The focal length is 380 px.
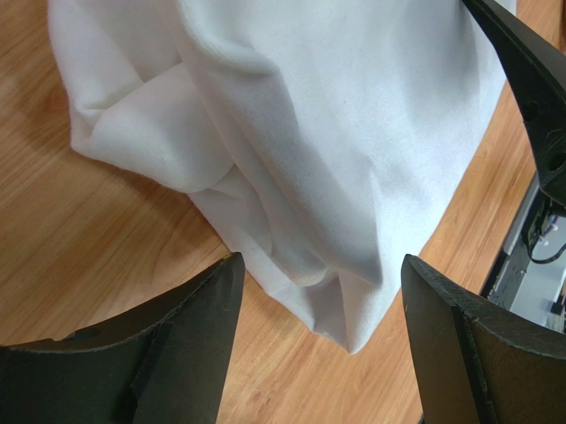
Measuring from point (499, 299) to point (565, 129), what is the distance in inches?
17.80

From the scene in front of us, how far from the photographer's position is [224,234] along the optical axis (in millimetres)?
161

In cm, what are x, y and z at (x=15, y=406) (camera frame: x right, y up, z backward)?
(-3.1, -2.3, -4.7)

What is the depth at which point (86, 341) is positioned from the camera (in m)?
0.068

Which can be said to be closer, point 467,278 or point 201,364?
point 201,364

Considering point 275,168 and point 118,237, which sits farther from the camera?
point 118,237

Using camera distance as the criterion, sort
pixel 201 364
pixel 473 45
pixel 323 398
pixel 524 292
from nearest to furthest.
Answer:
pixel 201 364 → pixel 473 45 → pixel 323 398 → pixel 524 292

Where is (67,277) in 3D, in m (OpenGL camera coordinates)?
(-0.070, -0.021, -0.132)

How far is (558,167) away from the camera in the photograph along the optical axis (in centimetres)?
13.1

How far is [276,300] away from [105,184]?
0.105m

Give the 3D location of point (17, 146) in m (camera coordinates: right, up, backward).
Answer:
(-0.074, 0.018, -0.116)

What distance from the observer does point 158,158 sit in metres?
0.113

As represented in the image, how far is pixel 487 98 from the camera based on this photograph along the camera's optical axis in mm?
220

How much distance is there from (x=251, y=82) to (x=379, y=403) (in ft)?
1.046

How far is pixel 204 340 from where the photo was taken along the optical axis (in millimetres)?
102

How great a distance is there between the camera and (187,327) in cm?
9.1

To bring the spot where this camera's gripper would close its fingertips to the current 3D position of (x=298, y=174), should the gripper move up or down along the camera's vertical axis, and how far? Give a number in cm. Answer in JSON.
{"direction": "up", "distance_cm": 3.1}

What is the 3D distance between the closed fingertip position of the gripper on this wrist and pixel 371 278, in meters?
0.020

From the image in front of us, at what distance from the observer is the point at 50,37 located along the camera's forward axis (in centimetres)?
10.4

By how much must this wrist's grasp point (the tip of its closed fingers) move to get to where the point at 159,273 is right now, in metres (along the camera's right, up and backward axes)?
(-0.063, -0.003, -0.006)

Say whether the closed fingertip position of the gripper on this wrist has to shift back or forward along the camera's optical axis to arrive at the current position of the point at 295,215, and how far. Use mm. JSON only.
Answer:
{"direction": "back", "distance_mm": 26}

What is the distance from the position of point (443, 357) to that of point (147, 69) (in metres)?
0.114

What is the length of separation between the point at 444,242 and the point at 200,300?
0.296m

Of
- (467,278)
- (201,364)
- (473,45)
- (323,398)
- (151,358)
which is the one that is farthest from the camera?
(467,278)

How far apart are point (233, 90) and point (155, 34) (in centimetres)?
4.2

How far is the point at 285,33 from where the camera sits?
111mm

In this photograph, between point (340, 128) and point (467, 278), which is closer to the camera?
point (340, 128)
